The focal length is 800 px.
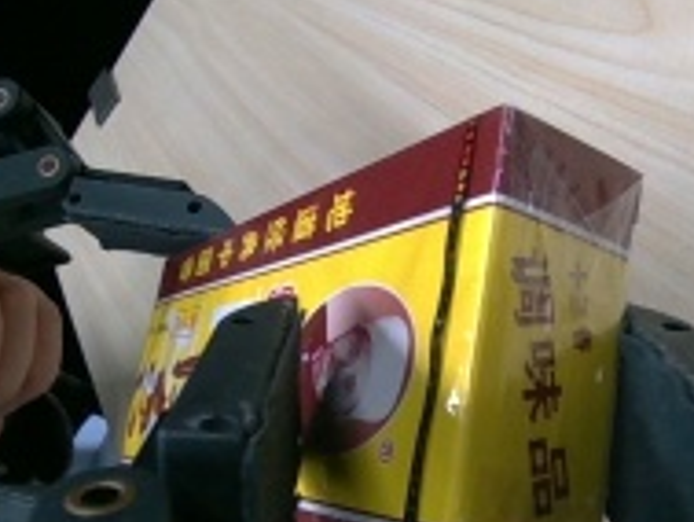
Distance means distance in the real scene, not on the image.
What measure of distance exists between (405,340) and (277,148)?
9.81 inches

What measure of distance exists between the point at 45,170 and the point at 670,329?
0.456ft

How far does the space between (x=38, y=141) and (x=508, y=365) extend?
0.15m

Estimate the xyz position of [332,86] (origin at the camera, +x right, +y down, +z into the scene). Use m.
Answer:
(-0.005, -0.067, 0.313)

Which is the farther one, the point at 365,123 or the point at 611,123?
the point at 365,123

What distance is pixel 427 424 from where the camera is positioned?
3.15 inches

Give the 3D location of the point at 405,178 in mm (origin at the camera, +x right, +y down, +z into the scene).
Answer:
(7, -10, 95)

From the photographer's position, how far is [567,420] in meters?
0.08

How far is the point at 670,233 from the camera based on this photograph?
0.601 ft

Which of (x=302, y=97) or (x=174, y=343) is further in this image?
(x=302, y=97)

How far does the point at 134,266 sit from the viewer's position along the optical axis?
385 mm

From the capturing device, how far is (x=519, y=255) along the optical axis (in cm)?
8.2

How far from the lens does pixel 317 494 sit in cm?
9.2

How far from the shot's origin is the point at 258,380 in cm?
7.8

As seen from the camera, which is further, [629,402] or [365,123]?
[365,123]

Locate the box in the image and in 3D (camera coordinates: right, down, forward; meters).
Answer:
(512, 395), at (0.017, 0.014, 0.080)

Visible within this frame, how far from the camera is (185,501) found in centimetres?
7.0

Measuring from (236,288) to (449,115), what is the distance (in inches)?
5.17
